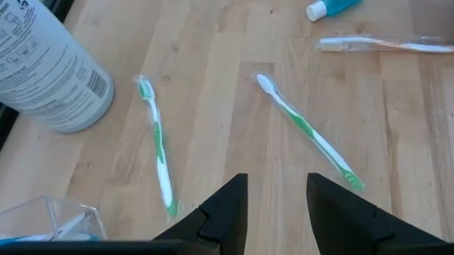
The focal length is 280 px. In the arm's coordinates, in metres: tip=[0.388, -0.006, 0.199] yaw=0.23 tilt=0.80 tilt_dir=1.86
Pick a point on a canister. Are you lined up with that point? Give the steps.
Canister: at (36, 64)
Spot straight below the gripper: (273, 236)
Offset right in the picture ≈ -0.221 m
Offset up in the picture ≈ 0.144 m
Picture right, in the arm's axes = (cos(yaw), sin(yaw)) = (cos(0.23), sin(0.23)) = (0.974, 0.228)
Picture up, in the arm's axes = (-sin(yaw), cos(yaw)) = (-0.228, 0.974)
Move = offset right × picture right + offset up × picture up = -0.221 × (0.974, 0.228) + 0.144 × (-0.228, 0.974) = (-0.248, 0.090) m
Target = tip + move = (0.388, -0.006) + (-0.248, 0.090) = (0.140, 0.084) m
Length of the move = √((-0.248)² + 0.090²) = 0.264 m
Lined up (within 0.02 m)? 0.264 ≥ 0.02, so no
